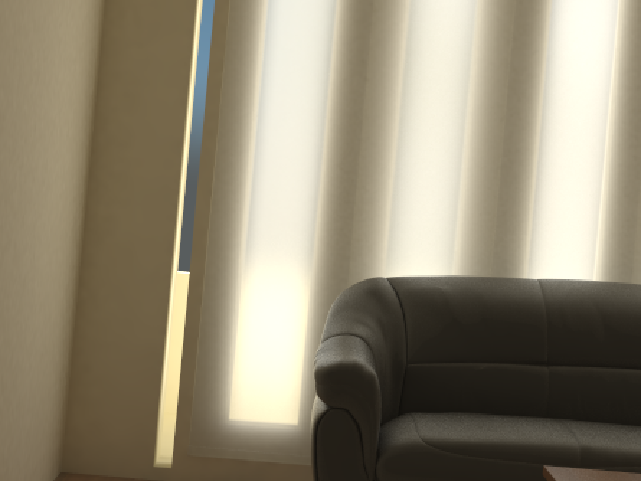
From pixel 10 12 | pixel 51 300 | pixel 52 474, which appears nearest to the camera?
pixel 10 12

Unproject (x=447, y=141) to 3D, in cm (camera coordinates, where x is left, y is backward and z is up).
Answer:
(-49, -494, 38)

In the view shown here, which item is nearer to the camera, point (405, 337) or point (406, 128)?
point (405, 337)

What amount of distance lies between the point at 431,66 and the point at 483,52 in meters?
0.21

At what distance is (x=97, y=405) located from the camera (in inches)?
196

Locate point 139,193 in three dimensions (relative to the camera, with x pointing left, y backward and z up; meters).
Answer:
(0.70, -4.96, 0.18)

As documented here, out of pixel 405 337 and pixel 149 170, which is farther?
pixel 149 170

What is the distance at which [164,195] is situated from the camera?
4961mm

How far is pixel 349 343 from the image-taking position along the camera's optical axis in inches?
171

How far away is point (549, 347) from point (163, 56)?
1.84 m

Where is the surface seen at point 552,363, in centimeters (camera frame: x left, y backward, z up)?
(-83, -454, -44)

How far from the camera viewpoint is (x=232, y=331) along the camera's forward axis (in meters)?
4.96

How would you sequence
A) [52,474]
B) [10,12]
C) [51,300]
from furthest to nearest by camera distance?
[52,474] > [51,300] > [10,12]

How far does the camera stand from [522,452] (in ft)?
12.9

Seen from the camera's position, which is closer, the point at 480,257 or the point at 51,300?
the point at 51,300

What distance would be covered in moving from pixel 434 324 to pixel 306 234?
0.68 m

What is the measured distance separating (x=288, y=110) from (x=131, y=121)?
0.61 metres

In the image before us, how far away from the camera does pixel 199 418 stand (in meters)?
4.97

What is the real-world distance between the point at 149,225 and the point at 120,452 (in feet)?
2.90

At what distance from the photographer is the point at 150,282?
497cm

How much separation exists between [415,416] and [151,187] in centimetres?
144

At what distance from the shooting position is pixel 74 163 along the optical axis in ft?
15.3

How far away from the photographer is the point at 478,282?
15.3 feet
